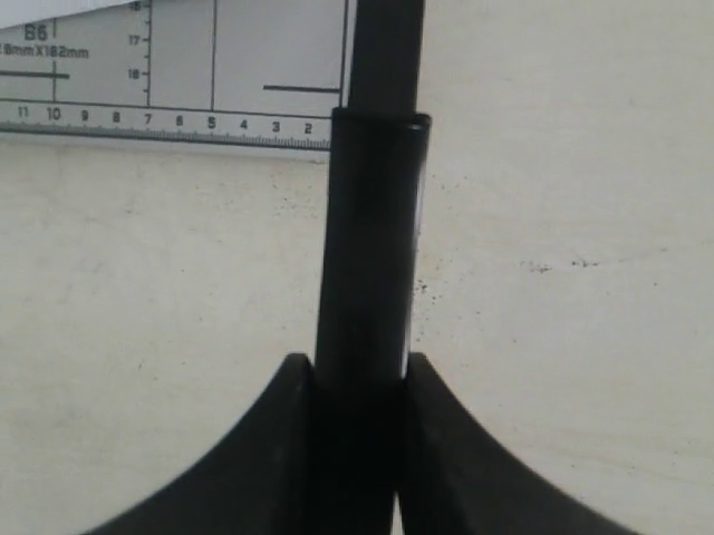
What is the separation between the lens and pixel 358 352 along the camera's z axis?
10.1 cm

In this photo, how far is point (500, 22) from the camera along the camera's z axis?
197 mm

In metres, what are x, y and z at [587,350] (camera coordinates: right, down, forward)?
(0.086, 0.040, 0.206)

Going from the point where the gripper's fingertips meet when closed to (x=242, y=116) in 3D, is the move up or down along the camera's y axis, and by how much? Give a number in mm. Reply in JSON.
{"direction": "up", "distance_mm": 72}

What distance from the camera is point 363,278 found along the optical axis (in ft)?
0.326

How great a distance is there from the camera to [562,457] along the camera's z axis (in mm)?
211

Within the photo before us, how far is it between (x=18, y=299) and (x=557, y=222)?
21.3 centimetres

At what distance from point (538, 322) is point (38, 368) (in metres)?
0.200

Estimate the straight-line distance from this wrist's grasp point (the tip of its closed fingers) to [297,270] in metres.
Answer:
0.098

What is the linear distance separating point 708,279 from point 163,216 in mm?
204

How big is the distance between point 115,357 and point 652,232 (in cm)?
21.1

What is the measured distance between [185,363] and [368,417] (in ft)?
0.462

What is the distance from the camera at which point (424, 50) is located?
0.200 metres

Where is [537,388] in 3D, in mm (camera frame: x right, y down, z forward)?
(69, 55, 209)

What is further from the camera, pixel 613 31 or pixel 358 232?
pixel 613 31

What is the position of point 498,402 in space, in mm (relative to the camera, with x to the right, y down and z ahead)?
(55, 61, 211)

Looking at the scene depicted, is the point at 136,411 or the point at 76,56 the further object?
the point at 136,411

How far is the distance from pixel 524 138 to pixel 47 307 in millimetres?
197

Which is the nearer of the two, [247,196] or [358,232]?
[358,232]

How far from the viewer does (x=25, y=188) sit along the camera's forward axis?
0.219m

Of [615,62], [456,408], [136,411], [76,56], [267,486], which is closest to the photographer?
[267,486]

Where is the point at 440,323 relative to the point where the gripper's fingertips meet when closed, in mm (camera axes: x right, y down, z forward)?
(33, -1, 90)

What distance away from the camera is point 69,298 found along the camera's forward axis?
222 millimetres

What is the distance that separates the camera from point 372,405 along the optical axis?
9.8cm

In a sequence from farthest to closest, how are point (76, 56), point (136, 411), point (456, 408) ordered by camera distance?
1. point (136, 411)
2. point (76, 56)
3. point (456, 408)

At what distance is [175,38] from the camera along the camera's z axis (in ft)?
0.559

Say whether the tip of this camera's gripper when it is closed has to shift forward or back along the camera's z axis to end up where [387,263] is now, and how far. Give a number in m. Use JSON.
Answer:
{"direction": "back", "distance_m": 0.021}
